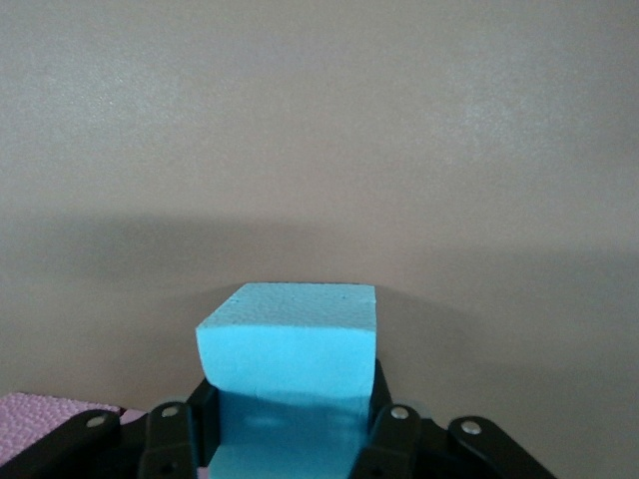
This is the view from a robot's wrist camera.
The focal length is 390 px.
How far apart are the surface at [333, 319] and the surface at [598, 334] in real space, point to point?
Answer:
Between the surface at [333, 319] and the surface at [598, 334], the distance is 0.132m.
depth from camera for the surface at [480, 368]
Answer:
The surface at [480, 368] appears at a camera distance of 0.182m.
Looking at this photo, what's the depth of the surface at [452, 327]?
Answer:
The estimated depth of the surface at [452, 327] from the camera is 0.179m.
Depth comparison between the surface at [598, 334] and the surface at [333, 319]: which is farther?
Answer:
Looking at the surface at [598, 334] and the surface at [333, 319], the one further back is the surface at [598, 334].
